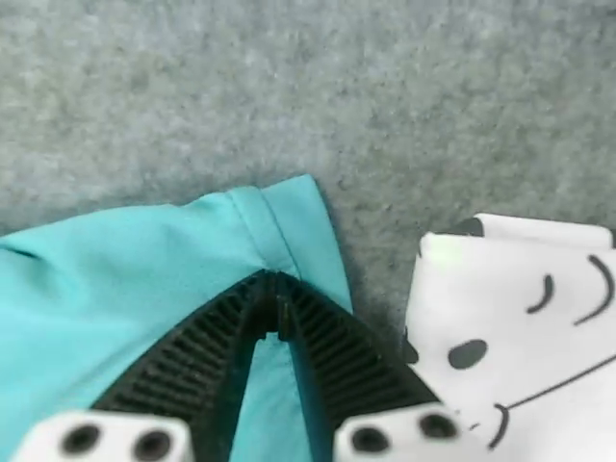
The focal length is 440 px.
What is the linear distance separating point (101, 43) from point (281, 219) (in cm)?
6.5

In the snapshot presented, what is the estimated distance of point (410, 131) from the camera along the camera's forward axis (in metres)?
0.12

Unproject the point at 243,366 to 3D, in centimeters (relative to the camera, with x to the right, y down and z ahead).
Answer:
(-1.4, 3.3, 10.2)

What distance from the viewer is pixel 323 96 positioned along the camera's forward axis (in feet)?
0.38

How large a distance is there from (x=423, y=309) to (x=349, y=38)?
0.07 meters

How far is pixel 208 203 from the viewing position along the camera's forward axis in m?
0.12

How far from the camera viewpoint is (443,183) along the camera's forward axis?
0.401ft

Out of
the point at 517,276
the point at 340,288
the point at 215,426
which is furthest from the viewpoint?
the point at 340,288

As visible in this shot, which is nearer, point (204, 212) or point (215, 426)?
point (215, 426)

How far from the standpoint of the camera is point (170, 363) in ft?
0.30

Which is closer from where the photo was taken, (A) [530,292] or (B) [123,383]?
(B) [123,383]

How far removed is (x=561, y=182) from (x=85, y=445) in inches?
5.03

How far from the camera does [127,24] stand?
0.11 m

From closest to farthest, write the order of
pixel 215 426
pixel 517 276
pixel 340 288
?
pixel 215 426 → pixel 517 276 → pixel 340 288

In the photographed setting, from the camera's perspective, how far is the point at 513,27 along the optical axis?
0.11m

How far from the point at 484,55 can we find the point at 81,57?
10.4 centimetres

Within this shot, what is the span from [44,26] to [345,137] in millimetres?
82

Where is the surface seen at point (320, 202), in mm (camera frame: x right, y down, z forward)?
(5, -7, 122)

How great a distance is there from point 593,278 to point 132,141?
4.80 inches

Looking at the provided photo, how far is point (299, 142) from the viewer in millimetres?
119

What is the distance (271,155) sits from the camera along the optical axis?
120mm

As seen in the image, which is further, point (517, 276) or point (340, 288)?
point (340, 288)

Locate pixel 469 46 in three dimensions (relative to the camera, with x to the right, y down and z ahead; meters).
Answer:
(0.042, -0.046, 0.111)
